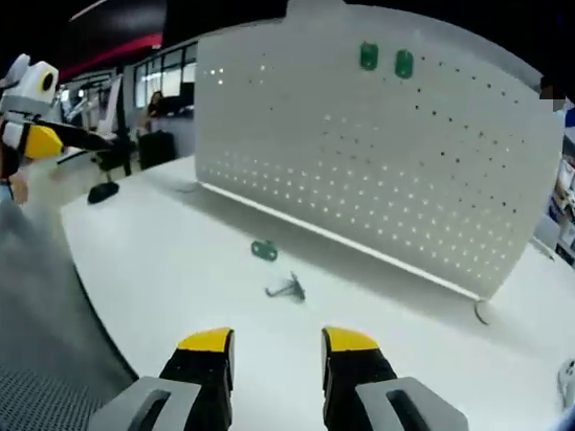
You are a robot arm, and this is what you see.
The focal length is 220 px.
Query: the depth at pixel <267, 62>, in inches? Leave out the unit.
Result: 12.5
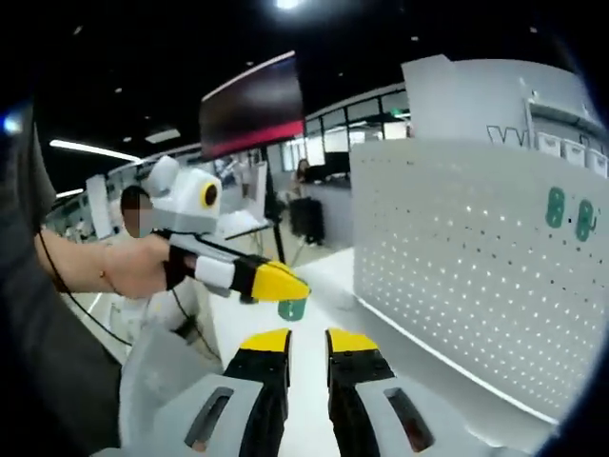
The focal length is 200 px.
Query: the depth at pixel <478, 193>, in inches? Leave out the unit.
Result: 7.2
